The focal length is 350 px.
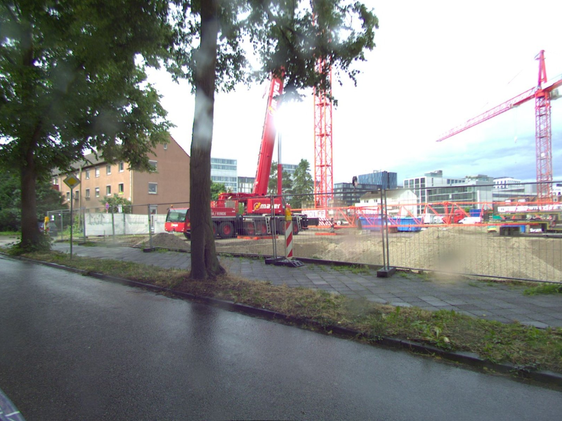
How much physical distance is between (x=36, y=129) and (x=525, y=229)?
127ft

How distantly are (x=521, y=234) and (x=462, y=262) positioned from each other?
17.0m

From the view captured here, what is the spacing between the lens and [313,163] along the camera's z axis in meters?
52.6

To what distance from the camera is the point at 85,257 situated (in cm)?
1325

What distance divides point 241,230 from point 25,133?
9725 mm

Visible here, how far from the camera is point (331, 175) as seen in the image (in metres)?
52.8

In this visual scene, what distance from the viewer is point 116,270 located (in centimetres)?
1007

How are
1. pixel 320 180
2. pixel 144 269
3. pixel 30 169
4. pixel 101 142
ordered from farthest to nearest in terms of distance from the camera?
pixel 320 180, pixel 101 142, pixel 30 169, pixel 144 269

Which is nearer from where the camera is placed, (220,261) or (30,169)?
(220,261)

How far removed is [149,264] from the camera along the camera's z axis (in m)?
11.1

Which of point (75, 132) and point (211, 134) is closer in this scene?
point (211, 134)

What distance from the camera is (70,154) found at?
14.1 metres

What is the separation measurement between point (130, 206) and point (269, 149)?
1900 cm

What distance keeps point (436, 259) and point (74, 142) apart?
63.2ft

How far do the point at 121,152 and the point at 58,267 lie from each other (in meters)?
9.93

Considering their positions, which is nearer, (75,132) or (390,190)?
(390,190)

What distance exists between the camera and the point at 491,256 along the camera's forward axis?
1876cm

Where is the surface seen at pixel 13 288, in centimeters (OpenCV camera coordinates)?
(-598, 171, 752)

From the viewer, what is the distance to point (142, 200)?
42.4 metres

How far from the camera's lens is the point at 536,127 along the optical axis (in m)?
76.6

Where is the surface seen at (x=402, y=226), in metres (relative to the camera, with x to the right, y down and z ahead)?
(12.83, 1.67, 38.11)

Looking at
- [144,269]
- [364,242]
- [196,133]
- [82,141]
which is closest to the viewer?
[196,133]

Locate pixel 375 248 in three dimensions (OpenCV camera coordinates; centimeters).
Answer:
(608, 238, 2309)
